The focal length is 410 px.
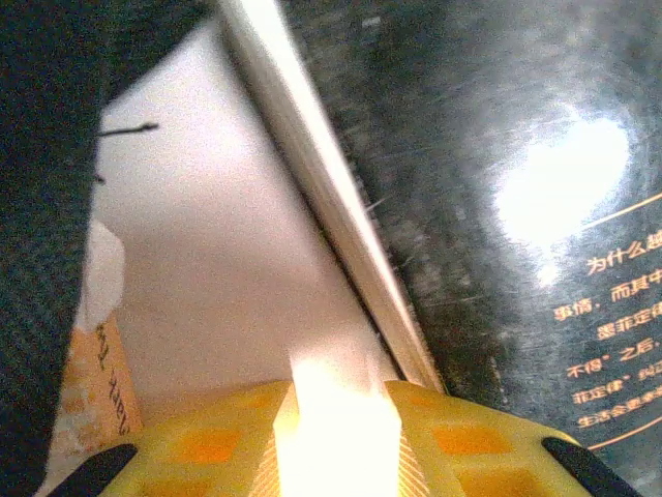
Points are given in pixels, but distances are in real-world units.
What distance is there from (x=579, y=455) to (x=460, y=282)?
1.24 inches

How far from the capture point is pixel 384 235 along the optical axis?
0.07m

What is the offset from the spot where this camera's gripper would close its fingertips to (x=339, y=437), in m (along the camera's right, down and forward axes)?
(0.000, 0.010, 0.001)

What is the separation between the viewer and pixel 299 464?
9.4cm

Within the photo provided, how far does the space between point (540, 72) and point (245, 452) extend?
0.08 meters

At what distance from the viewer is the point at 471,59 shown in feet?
0.21

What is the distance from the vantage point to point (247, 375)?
0.09 m

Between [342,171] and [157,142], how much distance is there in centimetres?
3.1

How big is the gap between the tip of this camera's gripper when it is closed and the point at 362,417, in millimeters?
7

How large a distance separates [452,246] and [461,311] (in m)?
0.01

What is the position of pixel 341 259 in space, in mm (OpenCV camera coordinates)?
(2, 3, 82)

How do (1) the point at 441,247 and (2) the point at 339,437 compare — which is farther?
(2) the point at 339,437

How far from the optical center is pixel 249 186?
0.07 metres

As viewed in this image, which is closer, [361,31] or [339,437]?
[361,31]

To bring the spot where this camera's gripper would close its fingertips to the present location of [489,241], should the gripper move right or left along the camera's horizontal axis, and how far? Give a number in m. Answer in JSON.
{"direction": "right", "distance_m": 0.026}

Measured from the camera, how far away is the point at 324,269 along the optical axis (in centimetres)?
8.2

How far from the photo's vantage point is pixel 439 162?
0.221 feet

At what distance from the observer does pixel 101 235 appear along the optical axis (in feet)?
0.24

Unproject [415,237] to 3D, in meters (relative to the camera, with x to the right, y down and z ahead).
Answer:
(0.015, -0.002, 0.073)

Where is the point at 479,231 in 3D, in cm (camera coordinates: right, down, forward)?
(2.6, -0.3, 7.1)

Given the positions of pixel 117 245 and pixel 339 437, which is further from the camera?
pixel 339 437

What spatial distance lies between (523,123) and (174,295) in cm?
6.9

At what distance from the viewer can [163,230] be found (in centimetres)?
7.3

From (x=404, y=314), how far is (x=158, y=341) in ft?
0.16
